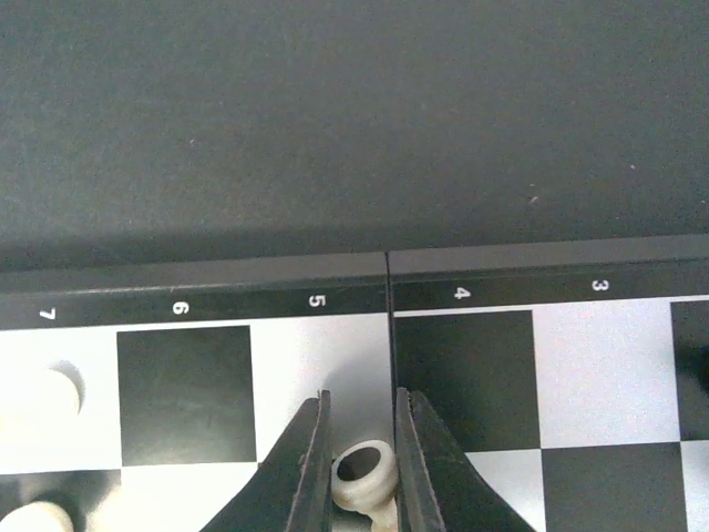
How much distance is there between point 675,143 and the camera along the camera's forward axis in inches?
4.51

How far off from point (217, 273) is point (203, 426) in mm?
35

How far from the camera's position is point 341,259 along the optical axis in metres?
0.101

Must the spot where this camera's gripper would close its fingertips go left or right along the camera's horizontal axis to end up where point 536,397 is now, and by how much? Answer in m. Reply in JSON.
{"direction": "right", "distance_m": 0.040}

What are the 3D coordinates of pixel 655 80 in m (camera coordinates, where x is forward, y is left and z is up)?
(0.115, -0.082, 0.050)

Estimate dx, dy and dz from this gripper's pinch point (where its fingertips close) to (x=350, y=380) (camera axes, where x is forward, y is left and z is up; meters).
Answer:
(0.003, 0.003, 0.007)

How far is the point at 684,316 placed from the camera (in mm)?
98

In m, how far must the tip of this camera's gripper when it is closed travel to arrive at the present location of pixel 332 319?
0.023

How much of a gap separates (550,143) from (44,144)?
137 mm

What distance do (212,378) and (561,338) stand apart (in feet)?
0.263

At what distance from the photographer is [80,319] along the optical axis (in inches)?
3.94

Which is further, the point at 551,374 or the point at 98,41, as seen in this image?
the point at 98,41

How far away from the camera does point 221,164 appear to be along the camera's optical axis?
0.382 ft

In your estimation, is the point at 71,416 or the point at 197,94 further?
the point at 197,94

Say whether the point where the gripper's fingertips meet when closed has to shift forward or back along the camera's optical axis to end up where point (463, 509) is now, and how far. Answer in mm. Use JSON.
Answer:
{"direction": "back", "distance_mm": 44}

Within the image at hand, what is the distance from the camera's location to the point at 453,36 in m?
0.116

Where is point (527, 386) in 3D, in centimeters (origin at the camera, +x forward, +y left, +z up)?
(9.8, -4.0, -2.7)

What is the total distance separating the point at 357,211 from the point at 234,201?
0.033m

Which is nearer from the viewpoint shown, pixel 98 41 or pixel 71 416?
pixel 71 416

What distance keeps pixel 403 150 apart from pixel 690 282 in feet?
0.245

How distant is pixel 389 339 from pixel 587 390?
0.046m

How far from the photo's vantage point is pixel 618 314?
0.098 meters

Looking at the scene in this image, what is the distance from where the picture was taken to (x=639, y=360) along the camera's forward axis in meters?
0.098

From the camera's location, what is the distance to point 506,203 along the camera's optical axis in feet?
0.376

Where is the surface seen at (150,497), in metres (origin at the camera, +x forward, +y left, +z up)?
(0.098, 0.046, -0.053)
